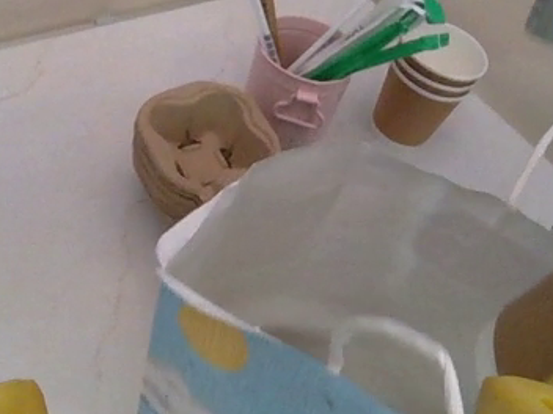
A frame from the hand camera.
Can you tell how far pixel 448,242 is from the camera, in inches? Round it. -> 11 inches
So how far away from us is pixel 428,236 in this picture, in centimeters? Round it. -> 29 centimeters
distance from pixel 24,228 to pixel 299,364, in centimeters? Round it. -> 37 centimeters
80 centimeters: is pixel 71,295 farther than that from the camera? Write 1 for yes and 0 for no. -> 0
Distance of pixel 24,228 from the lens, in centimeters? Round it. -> 50 centimeters
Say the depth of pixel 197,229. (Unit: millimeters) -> 222 millimeters
